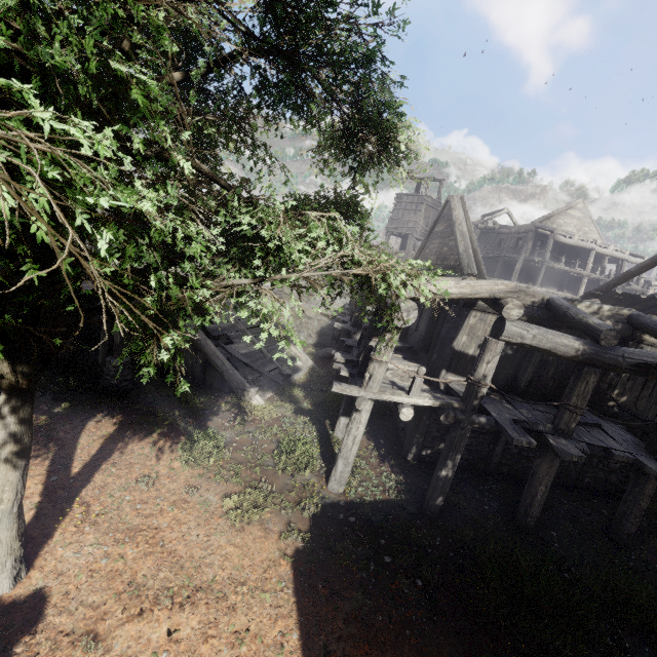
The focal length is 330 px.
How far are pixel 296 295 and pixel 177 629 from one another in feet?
84.5

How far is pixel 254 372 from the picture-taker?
44.0 feet

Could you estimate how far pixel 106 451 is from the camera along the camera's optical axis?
27.8 ft

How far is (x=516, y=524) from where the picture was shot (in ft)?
26.7

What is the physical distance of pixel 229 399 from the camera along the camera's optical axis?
12.1m

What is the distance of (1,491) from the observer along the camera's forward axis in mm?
4668

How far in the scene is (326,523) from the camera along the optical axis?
734 centimetres

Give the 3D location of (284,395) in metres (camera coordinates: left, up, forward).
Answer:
(1.70, -2.63, 12.83)

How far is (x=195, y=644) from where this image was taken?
482cm

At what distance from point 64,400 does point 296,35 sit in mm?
11839

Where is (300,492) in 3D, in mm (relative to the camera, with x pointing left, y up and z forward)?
(699, -4054, 8133)

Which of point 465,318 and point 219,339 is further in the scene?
point 219,339

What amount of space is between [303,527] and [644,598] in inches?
258

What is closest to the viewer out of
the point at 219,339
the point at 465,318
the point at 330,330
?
the point at 465,318

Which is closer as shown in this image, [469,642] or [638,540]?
[469,642]

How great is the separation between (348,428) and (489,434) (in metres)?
4.89

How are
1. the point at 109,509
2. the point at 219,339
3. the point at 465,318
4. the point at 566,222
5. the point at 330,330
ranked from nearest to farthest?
the point at 109,509 → the point at 465,318 → the point at 219,339 → the point at 330,330 → the point at 566,222

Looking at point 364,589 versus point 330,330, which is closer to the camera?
point 364,589

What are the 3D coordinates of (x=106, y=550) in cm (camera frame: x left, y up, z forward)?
(403, -403, 595)

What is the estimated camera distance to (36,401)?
33.1ft

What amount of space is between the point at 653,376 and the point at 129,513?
11.7m

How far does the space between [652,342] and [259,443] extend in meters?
11.6

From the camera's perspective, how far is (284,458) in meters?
8.97
